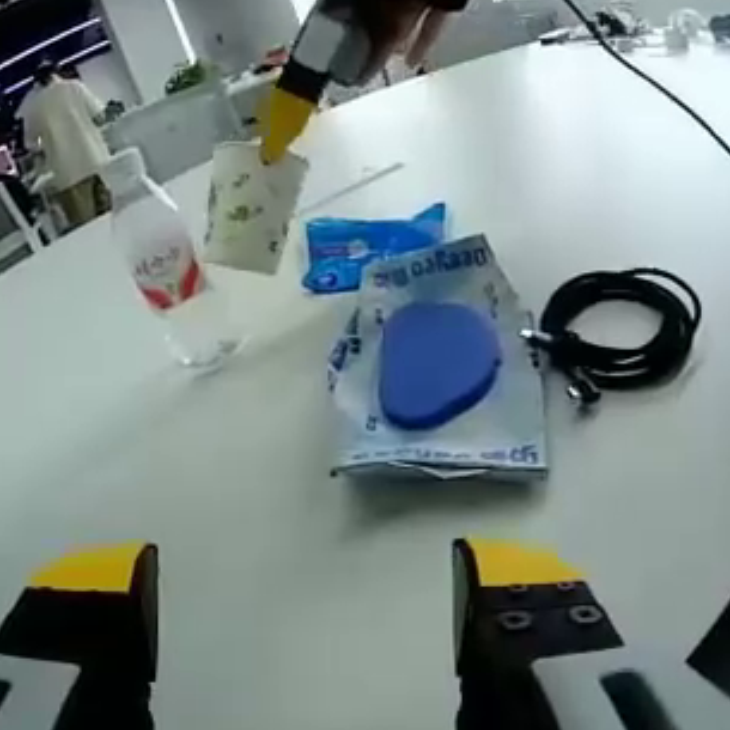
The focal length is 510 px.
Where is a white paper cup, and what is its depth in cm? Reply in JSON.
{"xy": [250, 209], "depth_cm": 32.3}
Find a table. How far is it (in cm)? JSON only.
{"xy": [242, 472], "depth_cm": 28.8}
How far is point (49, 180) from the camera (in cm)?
268.2
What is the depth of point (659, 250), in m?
0.32
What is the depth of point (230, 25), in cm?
498.6
